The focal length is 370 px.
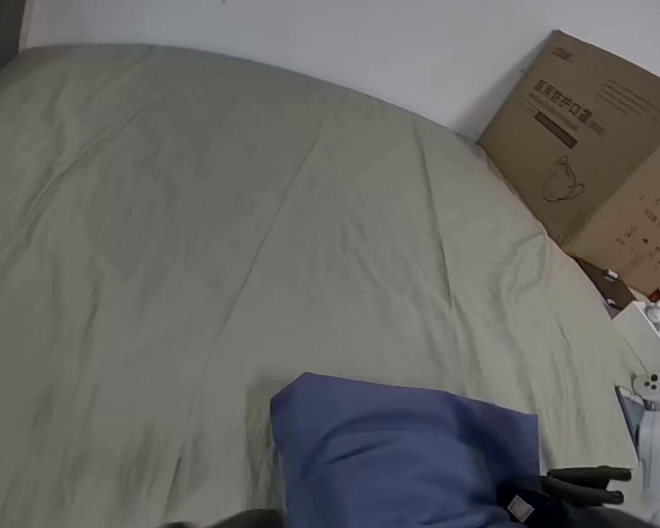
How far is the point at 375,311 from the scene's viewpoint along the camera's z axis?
14.27 inches

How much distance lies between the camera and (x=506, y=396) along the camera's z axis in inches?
12.97

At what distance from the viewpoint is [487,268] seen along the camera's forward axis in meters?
0.516

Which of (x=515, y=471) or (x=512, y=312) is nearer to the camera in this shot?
(x=515, y=471)

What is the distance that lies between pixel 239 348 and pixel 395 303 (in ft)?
0.564

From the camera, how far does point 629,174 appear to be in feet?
2.038

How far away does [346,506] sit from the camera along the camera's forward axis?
17.1cm

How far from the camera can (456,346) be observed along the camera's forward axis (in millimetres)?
362

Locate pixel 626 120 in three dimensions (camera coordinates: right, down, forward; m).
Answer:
(0.643, -0.390, 0.646)

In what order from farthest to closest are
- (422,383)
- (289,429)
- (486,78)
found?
(486,78), (422,383), (289,429)

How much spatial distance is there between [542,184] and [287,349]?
87.2 centimetres

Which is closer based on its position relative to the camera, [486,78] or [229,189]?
[229,189]

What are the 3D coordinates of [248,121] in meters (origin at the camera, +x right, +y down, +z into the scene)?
(-0.146, -0.243, 0.612)

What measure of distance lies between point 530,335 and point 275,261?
334 mm

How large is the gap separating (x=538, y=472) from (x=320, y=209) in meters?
0.380

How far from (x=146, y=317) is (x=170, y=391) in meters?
0.069

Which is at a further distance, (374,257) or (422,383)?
(374,257)

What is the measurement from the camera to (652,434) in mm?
368

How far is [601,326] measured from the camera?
1.816ft

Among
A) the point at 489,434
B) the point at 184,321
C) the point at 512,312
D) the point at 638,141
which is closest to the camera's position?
the point at 489,434

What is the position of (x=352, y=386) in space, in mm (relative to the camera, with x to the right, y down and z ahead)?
(13, 80, 234)

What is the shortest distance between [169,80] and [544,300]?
32.22 inches

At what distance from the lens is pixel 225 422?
233 mm
